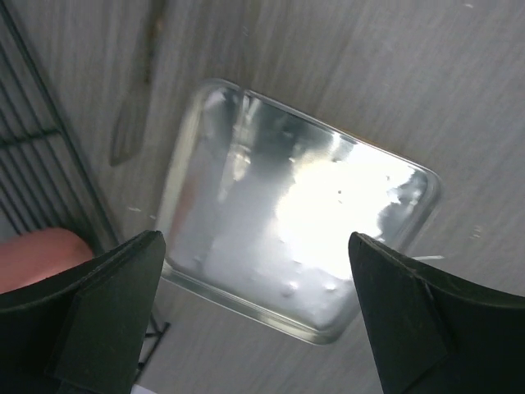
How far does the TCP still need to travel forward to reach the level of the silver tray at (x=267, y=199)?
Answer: 7.9 centimeters
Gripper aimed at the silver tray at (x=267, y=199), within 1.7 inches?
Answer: no
